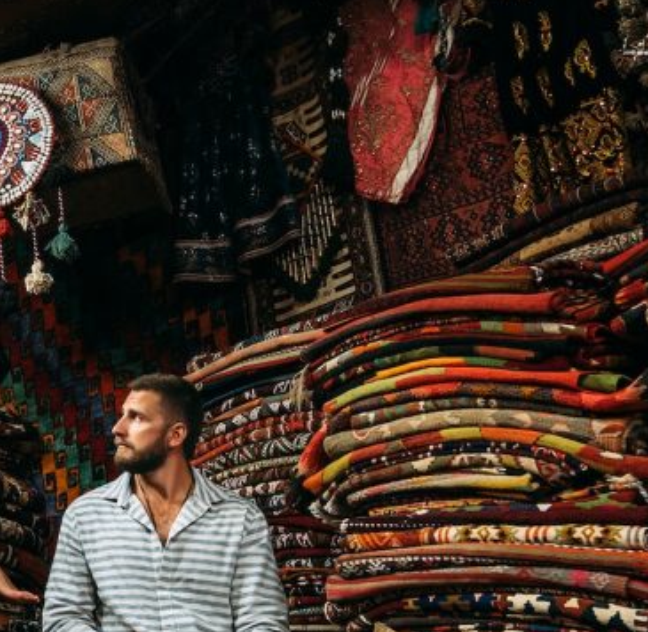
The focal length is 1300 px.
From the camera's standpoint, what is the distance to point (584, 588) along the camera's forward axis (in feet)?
8.07

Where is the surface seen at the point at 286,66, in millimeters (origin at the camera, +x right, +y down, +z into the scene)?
(-124, -818, 4399)

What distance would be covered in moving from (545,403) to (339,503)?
0.54m

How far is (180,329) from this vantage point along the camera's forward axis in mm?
4584

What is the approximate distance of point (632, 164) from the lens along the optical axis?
3.35m

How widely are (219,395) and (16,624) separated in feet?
2.73

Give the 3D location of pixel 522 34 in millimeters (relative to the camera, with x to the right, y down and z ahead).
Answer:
(544, -764, 3668)

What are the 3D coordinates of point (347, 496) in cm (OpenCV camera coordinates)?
(5, 41, 291)

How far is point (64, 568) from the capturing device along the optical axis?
2858 mm

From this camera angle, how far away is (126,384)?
15.3 feet

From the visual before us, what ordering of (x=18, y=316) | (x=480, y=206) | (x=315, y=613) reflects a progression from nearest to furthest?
(x=315, y=613), (x=480, y=206), (x=18, y=316)

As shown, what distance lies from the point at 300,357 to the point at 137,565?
76cm

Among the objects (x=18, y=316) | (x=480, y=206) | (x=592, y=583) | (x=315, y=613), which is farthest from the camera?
(x=18, y=316)

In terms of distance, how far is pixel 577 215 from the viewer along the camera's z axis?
122 inches

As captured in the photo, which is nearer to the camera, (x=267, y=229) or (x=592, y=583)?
(x=592, y=583)

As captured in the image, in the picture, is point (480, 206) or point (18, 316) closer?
point (480, 206)

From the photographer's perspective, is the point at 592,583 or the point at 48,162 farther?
the point at 48,162

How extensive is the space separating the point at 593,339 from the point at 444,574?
59cm

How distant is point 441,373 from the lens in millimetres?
2796

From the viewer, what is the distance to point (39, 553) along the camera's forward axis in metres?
3.71

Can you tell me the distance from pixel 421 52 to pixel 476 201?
1.72 feet

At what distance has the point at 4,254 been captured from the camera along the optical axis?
5023mm

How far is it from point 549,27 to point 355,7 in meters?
0.81
